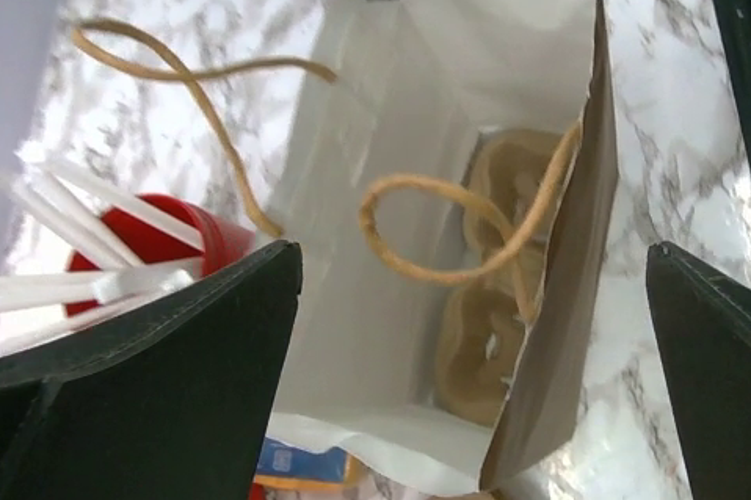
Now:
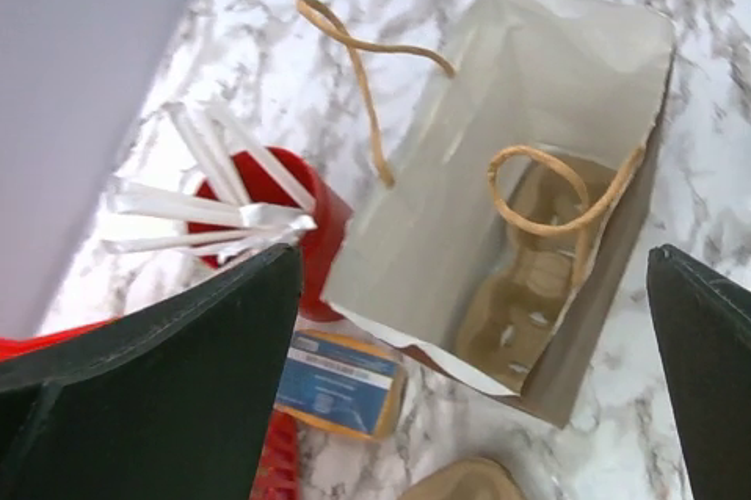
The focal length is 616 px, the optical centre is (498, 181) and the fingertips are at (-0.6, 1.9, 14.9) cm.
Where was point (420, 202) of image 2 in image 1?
[331, 241]
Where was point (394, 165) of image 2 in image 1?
[278, 211]
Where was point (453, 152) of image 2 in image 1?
[362, 170]
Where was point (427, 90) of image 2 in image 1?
[302, 107]
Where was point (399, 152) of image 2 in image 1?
[280, 195]
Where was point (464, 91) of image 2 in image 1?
[357, 92]
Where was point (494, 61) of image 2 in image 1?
[390, 46]
